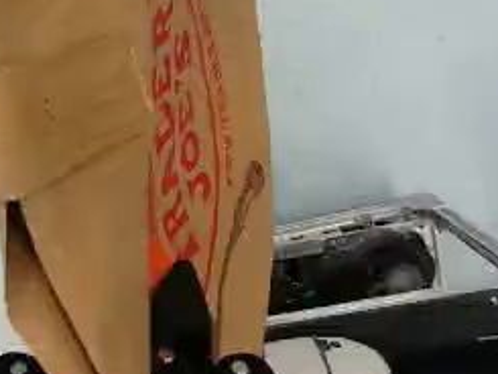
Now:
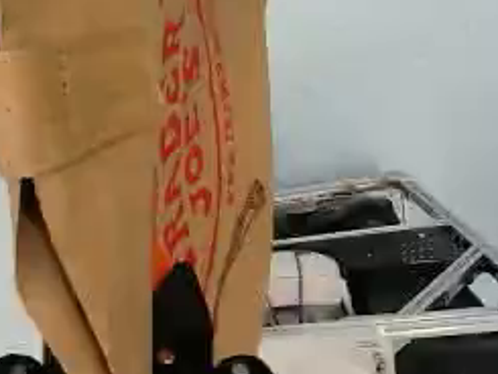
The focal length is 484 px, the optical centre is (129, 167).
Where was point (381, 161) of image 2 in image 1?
[397, 173]
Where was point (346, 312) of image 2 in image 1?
out of view
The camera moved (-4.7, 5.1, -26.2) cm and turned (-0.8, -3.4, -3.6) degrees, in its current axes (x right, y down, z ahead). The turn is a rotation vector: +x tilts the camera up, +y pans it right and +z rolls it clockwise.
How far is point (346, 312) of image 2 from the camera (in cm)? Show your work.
In image 1: out of view, so can't triangulate
Estimated depth ~ 68.2 cm
